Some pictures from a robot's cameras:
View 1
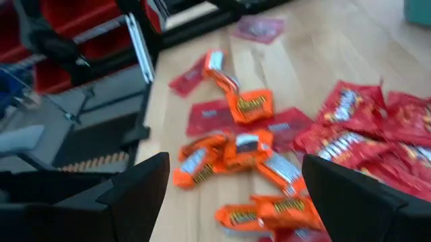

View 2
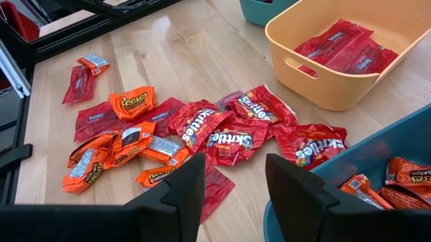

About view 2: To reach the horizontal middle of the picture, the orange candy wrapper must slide right.
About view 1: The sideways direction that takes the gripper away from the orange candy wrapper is left.
